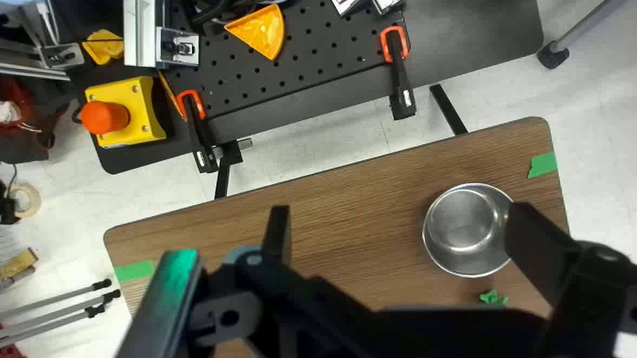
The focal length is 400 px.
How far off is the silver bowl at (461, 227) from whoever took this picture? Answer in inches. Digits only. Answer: 21.1
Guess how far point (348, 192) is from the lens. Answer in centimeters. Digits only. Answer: 54.9
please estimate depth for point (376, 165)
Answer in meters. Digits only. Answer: 0.538
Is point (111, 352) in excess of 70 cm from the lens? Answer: yep
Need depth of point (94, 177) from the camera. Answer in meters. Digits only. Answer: 1.292
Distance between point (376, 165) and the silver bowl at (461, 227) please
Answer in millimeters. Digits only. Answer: 145
